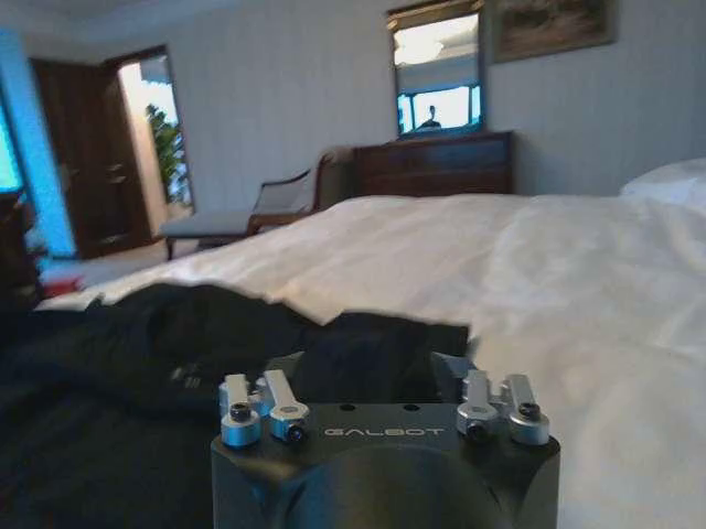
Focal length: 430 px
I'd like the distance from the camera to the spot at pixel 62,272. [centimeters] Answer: 393
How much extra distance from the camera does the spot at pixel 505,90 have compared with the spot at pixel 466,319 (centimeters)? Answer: 268
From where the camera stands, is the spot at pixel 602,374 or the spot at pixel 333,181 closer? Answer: spot at pixel 602,374
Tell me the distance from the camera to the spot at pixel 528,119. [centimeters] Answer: 316
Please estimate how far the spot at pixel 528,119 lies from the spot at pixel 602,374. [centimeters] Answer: 325
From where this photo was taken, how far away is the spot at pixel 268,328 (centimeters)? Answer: 44
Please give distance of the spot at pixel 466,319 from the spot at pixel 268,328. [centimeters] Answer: 22
